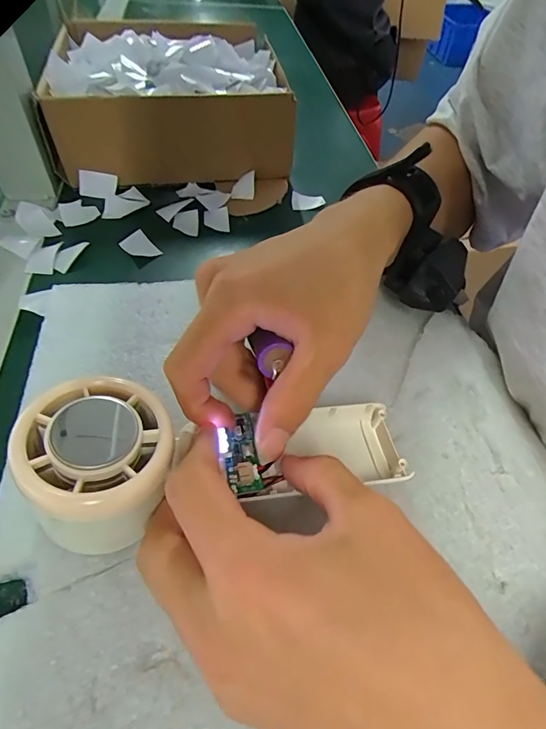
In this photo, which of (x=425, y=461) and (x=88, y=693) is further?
(x=425, y=461)

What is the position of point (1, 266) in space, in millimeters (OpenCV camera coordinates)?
(-185, -67, 290)

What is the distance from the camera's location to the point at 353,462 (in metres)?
0.215

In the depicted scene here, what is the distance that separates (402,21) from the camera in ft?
4.002

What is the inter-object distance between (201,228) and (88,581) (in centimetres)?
25.5

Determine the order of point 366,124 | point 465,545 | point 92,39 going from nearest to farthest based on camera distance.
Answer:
point 465,545 → point 92,39 → point 366,124

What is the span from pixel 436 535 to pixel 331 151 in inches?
46.76

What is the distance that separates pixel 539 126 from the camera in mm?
235

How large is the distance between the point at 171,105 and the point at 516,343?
303 mm

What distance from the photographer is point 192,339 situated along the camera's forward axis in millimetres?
169

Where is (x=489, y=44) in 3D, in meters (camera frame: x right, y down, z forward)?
(0.130, -0.192, 0.251)

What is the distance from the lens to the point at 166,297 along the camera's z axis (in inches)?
10.79

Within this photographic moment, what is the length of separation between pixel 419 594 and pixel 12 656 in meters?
0.148

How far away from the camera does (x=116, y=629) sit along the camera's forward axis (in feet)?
0.535

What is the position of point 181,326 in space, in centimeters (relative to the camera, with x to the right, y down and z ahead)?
(-5.7, -2.4, 26.2)

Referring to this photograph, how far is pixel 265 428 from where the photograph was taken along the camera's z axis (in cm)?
17.4

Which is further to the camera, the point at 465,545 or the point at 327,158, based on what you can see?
the point at 327,158

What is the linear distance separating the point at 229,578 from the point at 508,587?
0.426 feet

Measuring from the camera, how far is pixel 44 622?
16.2cm

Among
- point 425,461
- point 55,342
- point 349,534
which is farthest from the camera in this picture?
point 55,342

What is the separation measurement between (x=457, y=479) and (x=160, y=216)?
29.5 centimetres

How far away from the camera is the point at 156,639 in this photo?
16.4 centimetres

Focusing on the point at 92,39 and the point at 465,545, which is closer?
the point at 465,545
